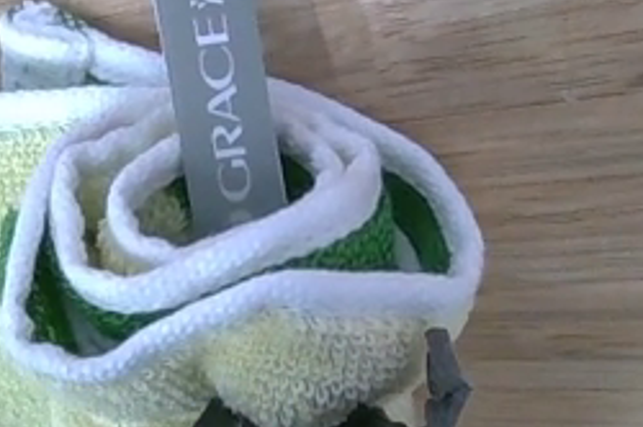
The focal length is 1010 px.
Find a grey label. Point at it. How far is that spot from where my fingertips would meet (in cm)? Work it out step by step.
Where the fingertips would meet: at (298, 408), depth: about 14.9 cm
Grey label: at (199, 9), depth: about 12.7 cm
Ahead = object depth - fingertip depth = 12.7 - 14.9 = -2.2 cm
Right of the fingertips: about -1.2 cm
Down from the fingertips: about -5.3 cm
Straight-line distance = sqrt(ahead^2 + right^2 + down^2) = sqrt((-2.2)^2 + (-1.2)^2 + (-5.3)^2) = 5.9 cm
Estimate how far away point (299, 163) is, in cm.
13.0
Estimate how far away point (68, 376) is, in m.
0.126
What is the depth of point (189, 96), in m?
0.127
